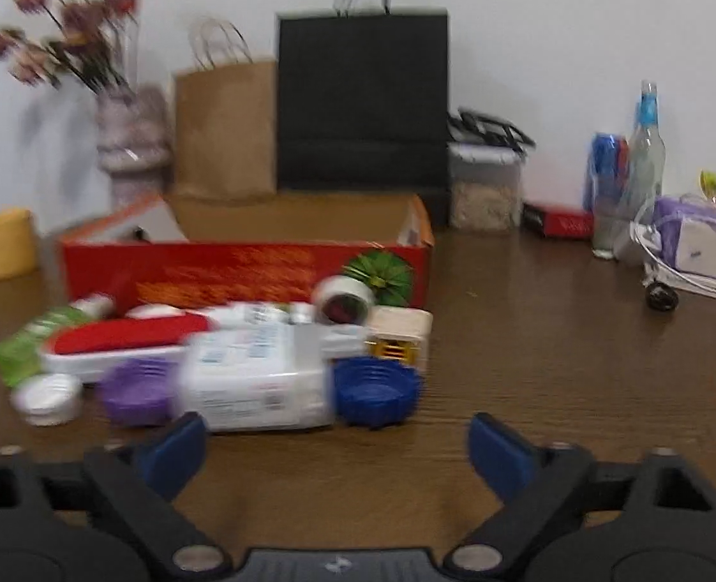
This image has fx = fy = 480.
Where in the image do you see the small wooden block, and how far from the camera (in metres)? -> <400, 335>, 0.30m
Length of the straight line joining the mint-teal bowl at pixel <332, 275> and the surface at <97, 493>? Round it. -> I don't see the mint-teal bowl anywhere in the frame.
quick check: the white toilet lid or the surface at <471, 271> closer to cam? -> I don't see any white toilet lid in this image.
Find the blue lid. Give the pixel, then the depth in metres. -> <378, 392>, 0.26m
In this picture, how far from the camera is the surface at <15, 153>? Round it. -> 0.87m
